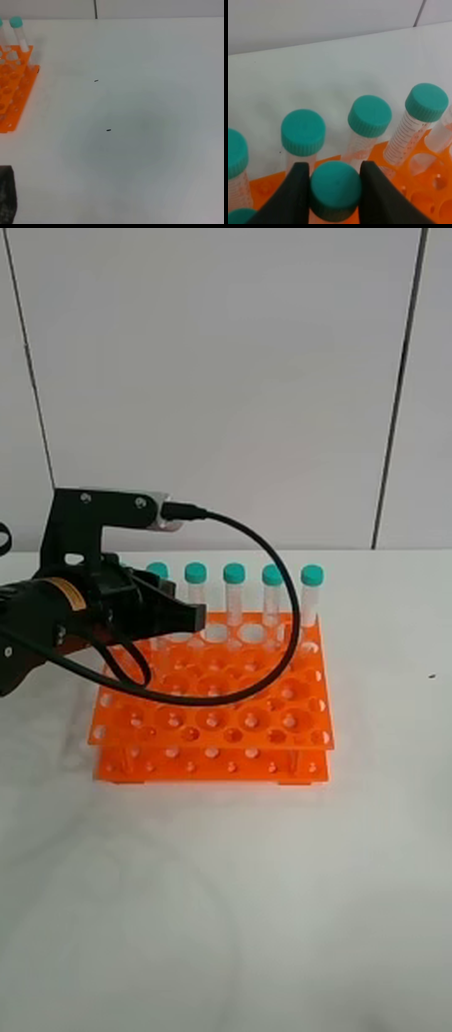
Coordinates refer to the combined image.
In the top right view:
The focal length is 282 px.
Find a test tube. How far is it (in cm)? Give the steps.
Location: (335, 198)
Edge pixels: (310, 192), (360, 192)
Span in the image = 360 − 310 = 50 px
Real span ≈ 1.9 cm
Depth = focal length × real span / span in the image = 282 × 1.9 / 50 = 10.7 cm
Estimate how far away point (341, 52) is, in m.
0.350
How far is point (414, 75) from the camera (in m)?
0.342
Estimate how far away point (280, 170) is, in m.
0.243
